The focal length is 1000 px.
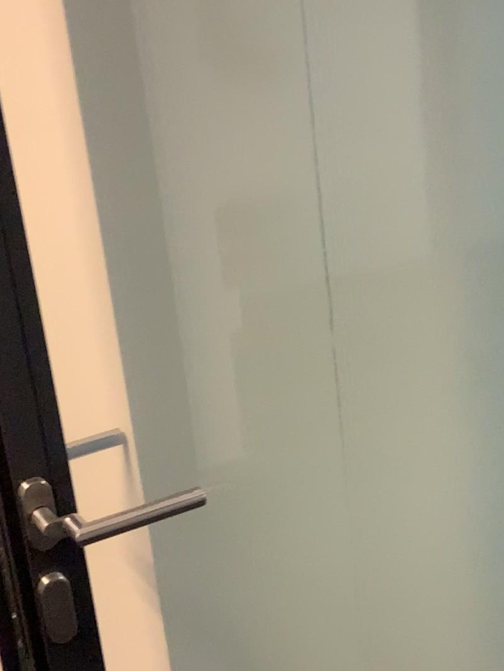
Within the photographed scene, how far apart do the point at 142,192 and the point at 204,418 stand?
0.27 meters

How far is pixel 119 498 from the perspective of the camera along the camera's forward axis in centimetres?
116

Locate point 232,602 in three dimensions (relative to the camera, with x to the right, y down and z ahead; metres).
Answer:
(-0.02, 0.33, 1.23)

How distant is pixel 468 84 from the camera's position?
1.28 meters

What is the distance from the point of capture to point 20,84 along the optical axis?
1090 mm

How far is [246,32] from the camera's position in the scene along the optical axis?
1.11m

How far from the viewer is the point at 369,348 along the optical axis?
4.17ft

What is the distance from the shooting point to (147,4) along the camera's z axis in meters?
1.04

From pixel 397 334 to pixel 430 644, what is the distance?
46 centimetres

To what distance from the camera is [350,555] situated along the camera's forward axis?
131 centimetres

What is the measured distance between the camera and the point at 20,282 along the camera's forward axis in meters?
0.91

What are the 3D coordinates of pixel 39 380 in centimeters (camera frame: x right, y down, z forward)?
(-20, 4, 93)

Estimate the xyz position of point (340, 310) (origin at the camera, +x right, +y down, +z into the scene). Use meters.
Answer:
(0.11, -0.03, 1.24)

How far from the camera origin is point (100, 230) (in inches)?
41.9

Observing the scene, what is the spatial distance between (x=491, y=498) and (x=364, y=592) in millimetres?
242
